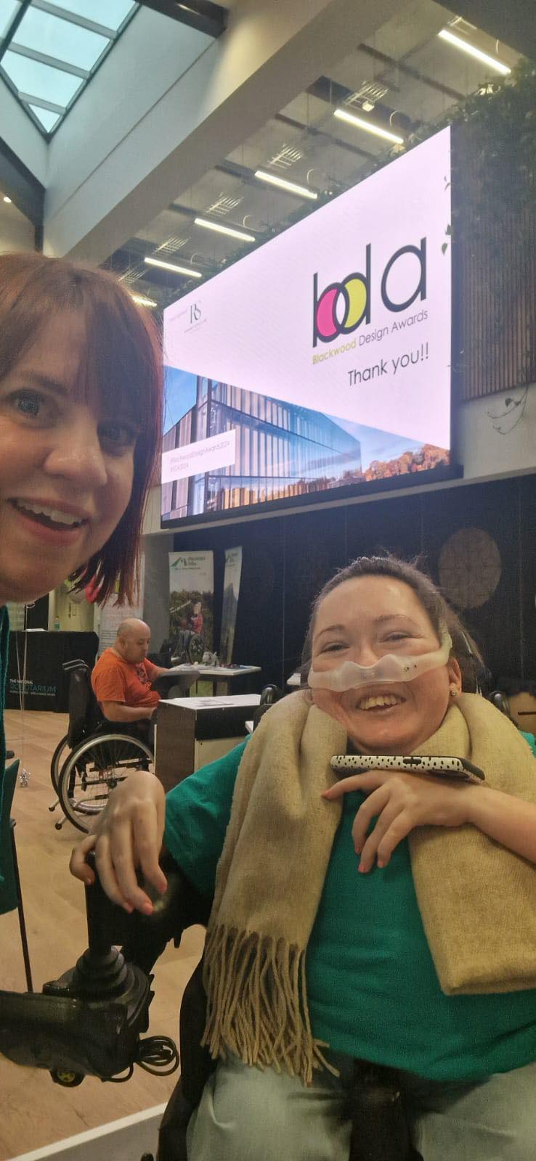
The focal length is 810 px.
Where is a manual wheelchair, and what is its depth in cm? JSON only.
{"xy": [93, 752], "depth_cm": 457.9}
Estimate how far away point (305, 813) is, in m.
4.982
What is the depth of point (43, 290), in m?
3.506
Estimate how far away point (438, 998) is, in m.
4.754
